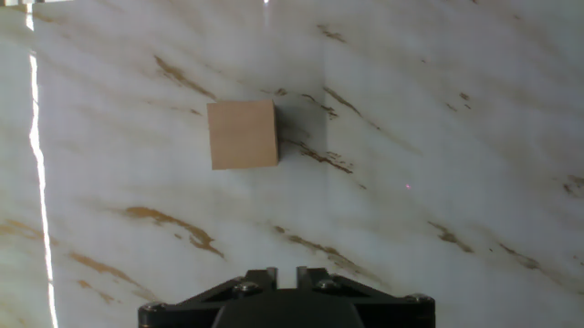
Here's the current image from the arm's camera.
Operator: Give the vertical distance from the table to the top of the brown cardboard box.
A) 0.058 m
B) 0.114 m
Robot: A
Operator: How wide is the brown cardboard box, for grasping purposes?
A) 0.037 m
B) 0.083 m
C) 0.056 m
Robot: C
